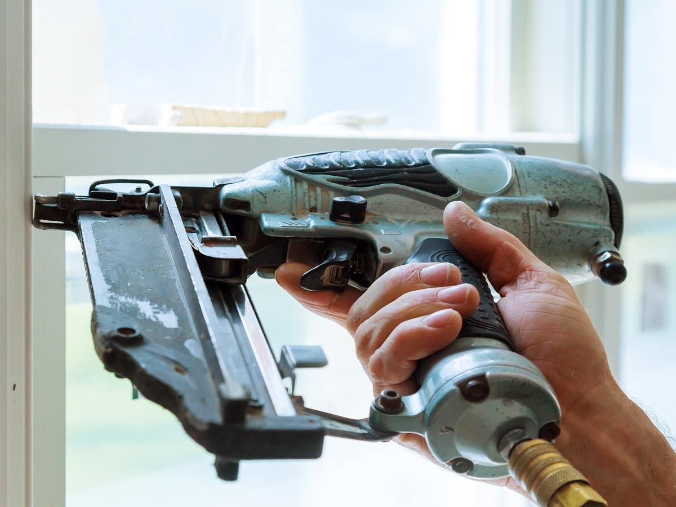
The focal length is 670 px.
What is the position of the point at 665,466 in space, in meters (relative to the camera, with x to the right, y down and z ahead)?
(0.29, 0.19, 0.60)

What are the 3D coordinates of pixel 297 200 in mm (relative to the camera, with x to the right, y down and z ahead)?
(-34, -45, 566)

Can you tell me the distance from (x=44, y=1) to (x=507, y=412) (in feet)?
2.11

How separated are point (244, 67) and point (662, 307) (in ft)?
3.69

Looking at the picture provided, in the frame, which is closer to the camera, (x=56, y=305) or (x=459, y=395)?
(x=459, y=395)

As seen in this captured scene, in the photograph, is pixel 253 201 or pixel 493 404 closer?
pixel 493 404

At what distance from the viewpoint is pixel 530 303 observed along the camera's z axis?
1.94 ft

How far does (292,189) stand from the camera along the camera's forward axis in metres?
0.57

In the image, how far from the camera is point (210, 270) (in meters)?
0.41

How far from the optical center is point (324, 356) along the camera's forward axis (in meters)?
0.38

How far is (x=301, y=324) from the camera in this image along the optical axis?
100cm

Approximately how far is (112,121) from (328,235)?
37 cm

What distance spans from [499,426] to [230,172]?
1.59 feet

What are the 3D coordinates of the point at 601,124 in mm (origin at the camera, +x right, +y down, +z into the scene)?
(450, -221, 1151)

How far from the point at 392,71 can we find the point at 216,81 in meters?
0.33

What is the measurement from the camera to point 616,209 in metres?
0.66

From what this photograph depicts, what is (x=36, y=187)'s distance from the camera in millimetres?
639

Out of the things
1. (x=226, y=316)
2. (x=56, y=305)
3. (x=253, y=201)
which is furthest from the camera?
(x=56, y=305)

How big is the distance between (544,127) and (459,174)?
0.66 m

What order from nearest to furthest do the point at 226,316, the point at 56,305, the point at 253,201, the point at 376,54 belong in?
1. the point at 226,316
2. the point at 253,201
3. the point at 56,305
4. the point at 376,54

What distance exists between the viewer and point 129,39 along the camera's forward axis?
0.81m

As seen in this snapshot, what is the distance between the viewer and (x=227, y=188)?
559 millimetres

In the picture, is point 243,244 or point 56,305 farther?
point 56,305
